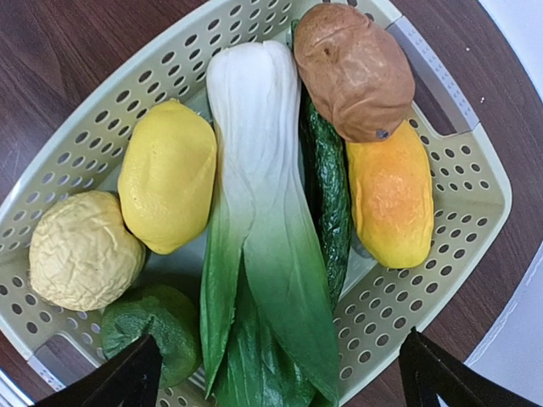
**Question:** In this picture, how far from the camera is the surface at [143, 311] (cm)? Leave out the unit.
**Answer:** 15

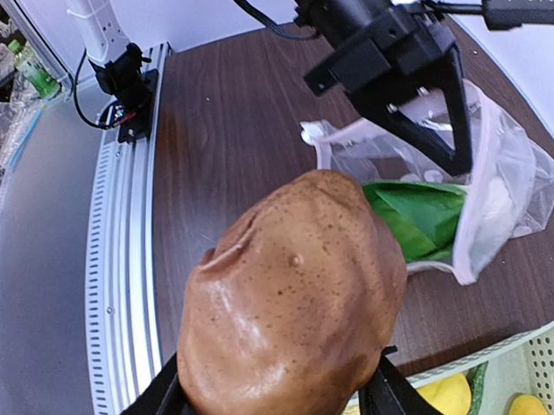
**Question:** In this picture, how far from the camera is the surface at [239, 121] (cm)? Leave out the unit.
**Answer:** 47

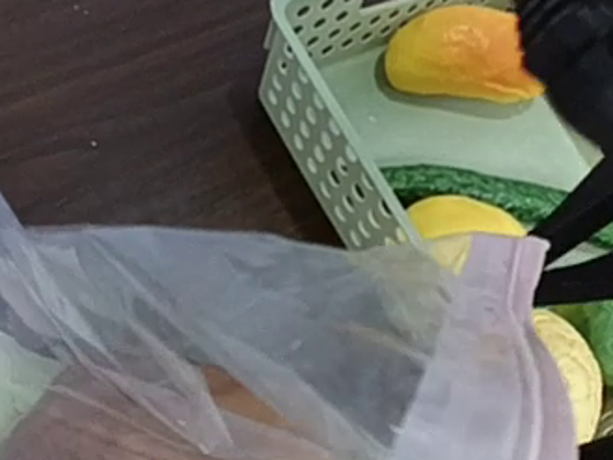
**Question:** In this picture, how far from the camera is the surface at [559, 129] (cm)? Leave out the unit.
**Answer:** 41

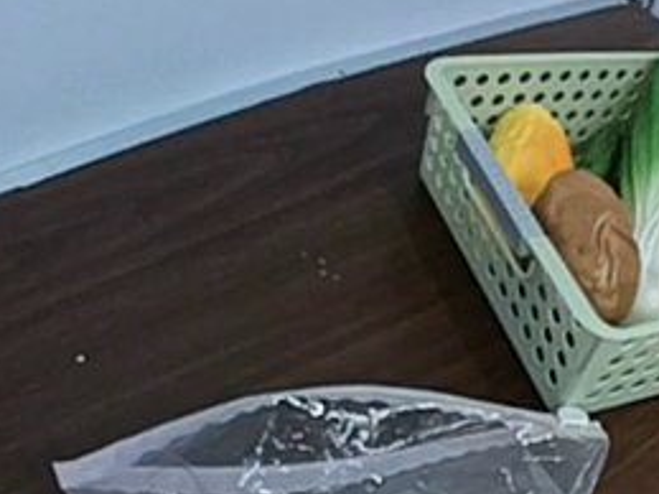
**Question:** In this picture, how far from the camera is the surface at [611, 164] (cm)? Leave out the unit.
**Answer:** 55

